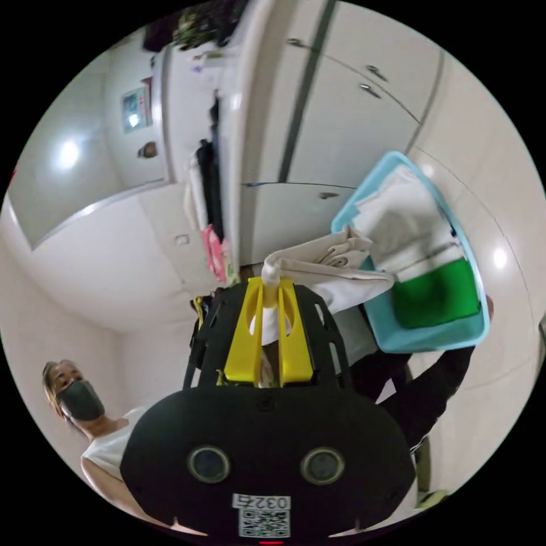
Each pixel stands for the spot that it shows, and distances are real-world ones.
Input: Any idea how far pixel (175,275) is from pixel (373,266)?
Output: ~1.306 m
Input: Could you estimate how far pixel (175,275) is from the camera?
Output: It's roughly 1.144 m from the lens.
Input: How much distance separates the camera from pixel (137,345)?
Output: Approximately 1.509 m.
